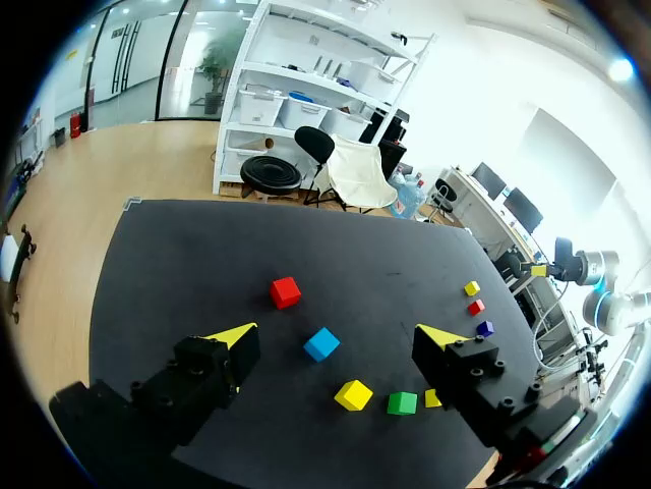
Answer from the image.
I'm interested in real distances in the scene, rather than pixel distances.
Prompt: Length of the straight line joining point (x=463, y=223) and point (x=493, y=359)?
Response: Approx. 368 cm.

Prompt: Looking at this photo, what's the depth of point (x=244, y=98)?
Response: Approx. 94 cm.

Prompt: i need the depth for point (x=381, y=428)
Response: Approx. 21 cm.

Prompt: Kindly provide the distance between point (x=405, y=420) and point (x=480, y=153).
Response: Approx. 357 cm.

